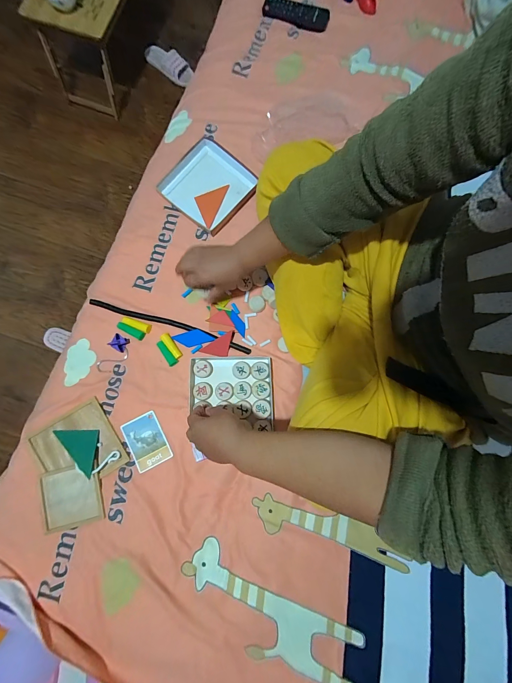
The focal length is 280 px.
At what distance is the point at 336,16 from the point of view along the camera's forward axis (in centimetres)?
71.8

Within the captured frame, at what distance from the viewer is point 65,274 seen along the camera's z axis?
1.080 meters

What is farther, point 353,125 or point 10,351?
point 10,351

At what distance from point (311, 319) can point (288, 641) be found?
0.564 m

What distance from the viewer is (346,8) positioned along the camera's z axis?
721 mm

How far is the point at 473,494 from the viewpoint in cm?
22.6

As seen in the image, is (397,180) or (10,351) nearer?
(397,180)

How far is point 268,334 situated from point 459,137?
0.417 m

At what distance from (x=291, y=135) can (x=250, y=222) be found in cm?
23.3

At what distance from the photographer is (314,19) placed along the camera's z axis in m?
0.706

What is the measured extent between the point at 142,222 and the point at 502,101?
62.8 cm

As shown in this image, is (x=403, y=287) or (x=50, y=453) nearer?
(x=403, y=287)

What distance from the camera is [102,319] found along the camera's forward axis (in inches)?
23.05

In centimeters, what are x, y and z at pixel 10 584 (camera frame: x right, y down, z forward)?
(-43.4, 42.9, 48.6)

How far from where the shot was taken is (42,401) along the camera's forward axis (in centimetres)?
56.6

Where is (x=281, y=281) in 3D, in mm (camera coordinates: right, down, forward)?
(47, -113, 516)

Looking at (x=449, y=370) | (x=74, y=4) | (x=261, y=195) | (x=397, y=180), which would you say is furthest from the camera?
(x=74, y=4)

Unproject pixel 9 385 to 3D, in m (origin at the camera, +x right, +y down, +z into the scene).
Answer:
(-0.915, 0.163, 1.021)

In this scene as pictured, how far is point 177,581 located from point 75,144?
1.606 metres

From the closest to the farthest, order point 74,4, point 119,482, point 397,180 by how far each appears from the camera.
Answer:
point 397,180 → point 119,482 → point 74,4

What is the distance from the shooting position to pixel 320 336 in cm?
52.2

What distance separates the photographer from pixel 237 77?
0.695 m

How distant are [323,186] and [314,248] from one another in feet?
0.282
